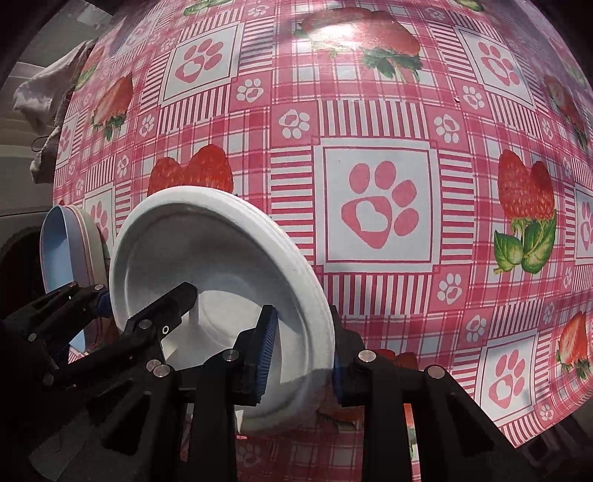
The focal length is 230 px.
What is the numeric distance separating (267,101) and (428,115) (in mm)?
137

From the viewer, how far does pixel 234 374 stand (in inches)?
2.91

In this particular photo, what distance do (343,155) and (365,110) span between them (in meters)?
0.045

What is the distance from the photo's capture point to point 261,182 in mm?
174

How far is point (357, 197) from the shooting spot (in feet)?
0.537

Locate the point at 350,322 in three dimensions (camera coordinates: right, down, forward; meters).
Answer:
(0.043, 0.056, 0.177)

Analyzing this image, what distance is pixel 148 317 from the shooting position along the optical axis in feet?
0.342

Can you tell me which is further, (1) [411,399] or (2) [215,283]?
(2) [215,283]

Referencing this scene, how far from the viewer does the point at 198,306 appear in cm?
15.1

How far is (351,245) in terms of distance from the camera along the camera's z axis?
0.169 m

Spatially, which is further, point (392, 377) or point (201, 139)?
point (201, 139)

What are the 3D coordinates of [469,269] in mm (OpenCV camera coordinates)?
(145, 14, 153)

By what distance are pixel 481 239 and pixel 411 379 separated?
0.492ft

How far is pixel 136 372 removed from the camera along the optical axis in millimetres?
66

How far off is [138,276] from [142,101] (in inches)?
8.79

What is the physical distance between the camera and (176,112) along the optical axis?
0.179 m
